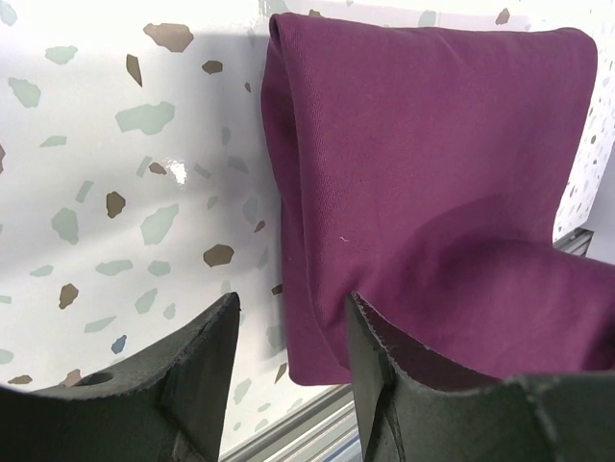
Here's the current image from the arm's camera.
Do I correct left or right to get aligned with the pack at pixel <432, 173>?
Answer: right
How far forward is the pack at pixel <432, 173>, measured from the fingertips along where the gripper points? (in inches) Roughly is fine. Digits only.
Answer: 3
